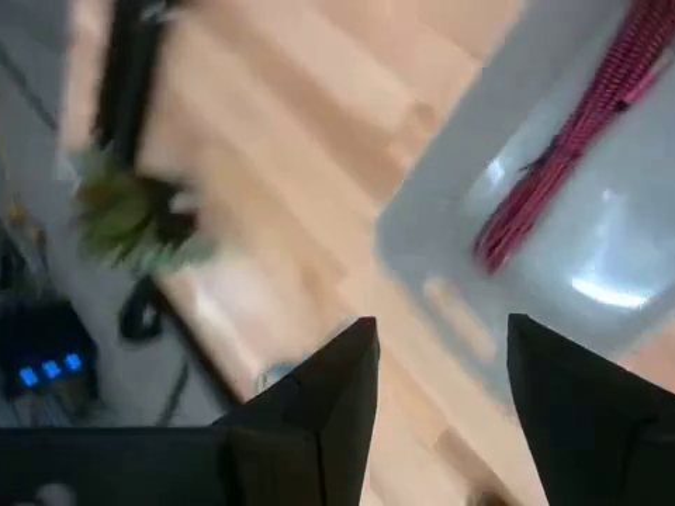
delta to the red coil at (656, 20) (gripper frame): right 111 mm, up 88 mm, forward 142 mm
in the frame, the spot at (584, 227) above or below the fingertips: above
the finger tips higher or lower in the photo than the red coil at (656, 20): lower
